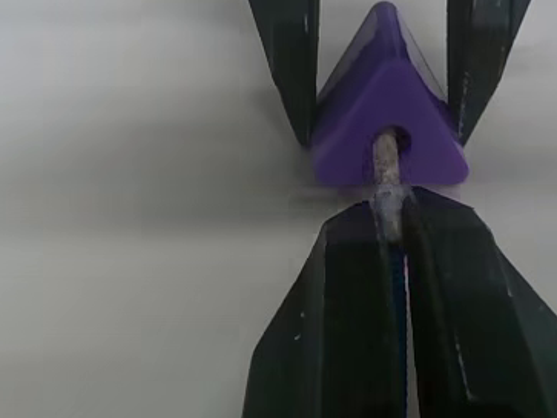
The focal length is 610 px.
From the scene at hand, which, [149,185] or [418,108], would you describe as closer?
[418,108]

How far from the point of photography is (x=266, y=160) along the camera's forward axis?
133 mm

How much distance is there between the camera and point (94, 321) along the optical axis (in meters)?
0.112

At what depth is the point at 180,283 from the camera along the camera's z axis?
0.377 ft

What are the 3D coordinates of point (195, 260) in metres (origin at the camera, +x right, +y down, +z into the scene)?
(-0.015, 0.009, 0.118)

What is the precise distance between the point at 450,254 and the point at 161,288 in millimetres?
59

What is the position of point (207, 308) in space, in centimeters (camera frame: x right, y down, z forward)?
(-1.2, 1.7, 11.1)

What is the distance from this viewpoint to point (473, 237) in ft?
0.254

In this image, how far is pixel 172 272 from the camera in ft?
0.383

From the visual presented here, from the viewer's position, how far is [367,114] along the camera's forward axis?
0.109m

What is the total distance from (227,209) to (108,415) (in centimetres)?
4.4

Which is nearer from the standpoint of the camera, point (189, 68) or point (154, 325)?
point (154, 325)

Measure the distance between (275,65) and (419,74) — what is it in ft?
0.098

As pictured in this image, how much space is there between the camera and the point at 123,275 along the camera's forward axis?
4.61 inches

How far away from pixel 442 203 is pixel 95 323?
64 millimetres

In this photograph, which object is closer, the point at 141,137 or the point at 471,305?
the point at 471,305

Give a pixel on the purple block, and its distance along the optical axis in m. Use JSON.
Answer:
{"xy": [388, 91], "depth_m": 0.107}

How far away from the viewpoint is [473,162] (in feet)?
0.422
